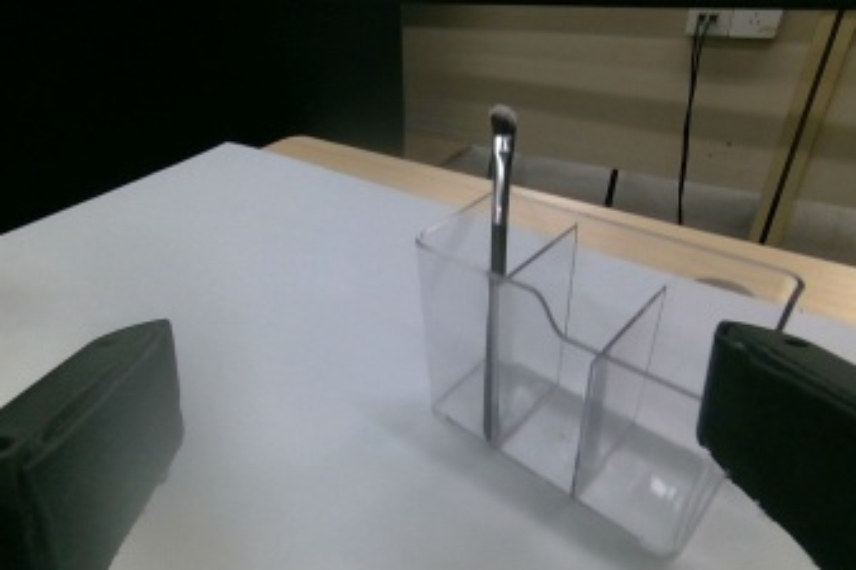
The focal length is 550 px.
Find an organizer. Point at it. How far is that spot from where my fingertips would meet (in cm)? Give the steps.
Where the fingertips would meet: at (432, 334), depth ≈ 11.2 cm
Organizer: at (611, 297), depth ≈ 24.1 cm
Ahead = object depth - fingertip depth = 24.1 - 11.2 = 12.9 cm
Right of the fingertips ≈ 8.9 cm
Down from the fingertips ≈ -0.9 cm
Straight-line distance = sqrt(ahead^2 + right^2 + down^2) = sqrt(12.9^2 + 8.9^2 + (-0.9)^2) = 15.7 cm
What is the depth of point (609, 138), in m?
1.43
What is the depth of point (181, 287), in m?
0.41
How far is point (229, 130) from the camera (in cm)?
101.7
